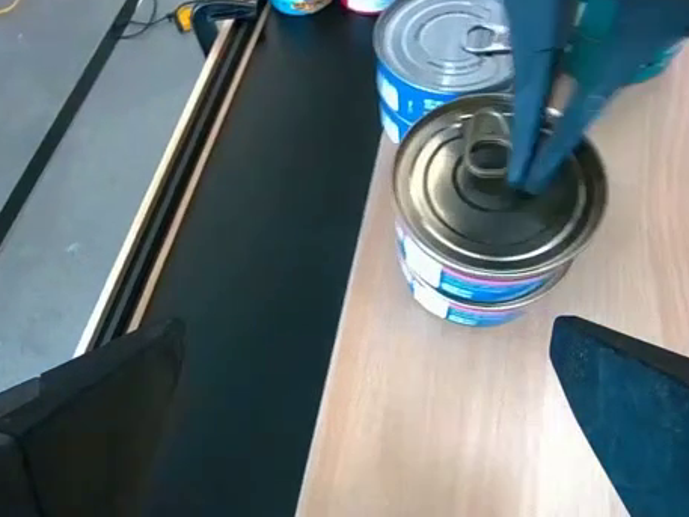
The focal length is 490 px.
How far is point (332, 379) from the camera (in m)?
0.26
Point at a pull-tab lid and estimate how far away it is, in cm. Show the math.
Location: (501, 231)
Endpoints: (407, 137), (584, 244)
Apparent size = sqrt((584 - 407)^2 + (244 - 137)^2) = 207 px
Actual size: about 8.4 cm
Depth = focal length * actual size / apparent size = 490 * 8.4 / 207 = 19.9 cm
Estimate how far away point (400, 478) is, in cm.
23.4
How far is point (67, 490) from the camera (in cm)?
6.6
